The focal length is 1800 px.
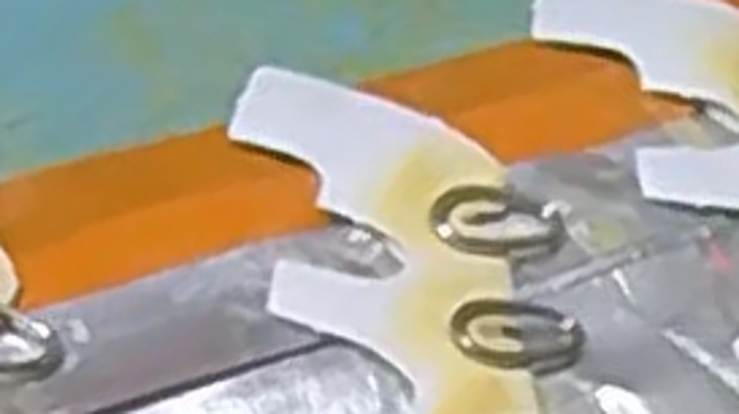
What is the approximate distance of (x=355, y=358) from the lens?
1.215 feet

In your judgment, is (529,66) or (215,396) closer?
(215,396)

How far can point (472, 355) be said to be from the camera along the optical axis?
1.216 ft

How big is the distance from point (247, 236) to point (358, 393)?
0.175 ft

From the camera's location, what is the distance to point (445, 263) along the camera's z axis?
39.1cm

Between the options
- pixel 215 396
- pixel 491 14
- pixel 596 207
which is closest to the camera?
pixel 215 396

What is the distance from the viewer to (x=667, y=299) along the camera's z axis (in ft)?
1.27

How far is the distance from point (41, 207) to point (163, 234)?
0.098 ft

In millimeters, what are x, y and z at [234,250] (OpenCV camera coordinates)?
(-30, 10, 396)

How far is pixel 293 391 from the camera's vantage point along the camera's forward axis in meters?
0.37

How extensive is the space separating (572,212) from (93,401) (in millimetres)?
115

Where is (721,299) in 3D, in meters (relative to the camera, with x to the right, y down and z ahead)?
(0.075, 0.020, 0.389)

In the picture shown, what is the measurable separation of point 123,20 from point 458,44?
0.273 feet

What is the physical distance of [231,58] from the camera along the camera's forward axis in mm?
437

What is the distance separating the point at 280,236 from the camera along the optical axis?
0.40m

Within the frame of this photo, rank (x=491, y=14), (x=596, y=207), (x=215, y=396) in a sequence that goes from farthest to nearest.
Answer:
(x=491, y=14), (x=596, y=207), (x=215, y=396)

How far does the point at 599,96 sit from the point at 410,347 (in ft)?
0.31

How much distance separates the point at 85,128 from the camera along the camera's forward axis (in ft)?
1.38

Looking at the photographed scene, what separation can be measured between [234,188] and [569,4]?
10.2 centimetres

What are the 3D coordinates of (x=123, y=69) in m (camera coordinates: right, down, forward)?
(-0.060, -0.033, 0.435)

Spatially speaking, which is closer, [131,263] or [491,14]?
[131,263]

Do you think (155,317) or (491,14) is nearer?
(155,317)

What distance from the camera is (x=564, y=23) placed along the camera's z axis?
446 millimetres
